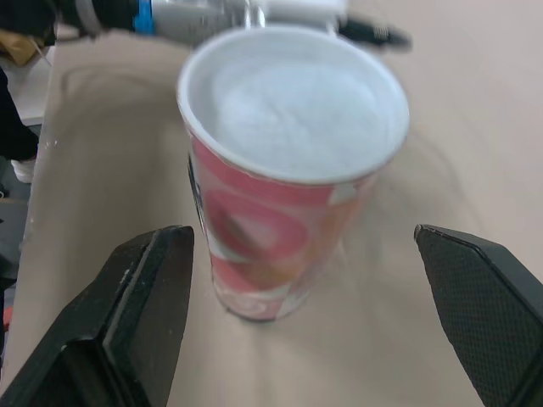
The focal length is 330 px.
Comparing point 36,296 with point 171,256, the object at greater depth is point 36,296.
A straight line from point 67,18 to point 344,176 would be 254 millimetres long.
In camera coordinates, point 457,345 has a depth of 80 millimetres.
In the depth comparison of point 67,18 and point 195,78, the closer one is point 195,78.
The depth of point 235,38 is 102 millimetres.
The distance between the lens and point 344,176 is 86 millimetres.
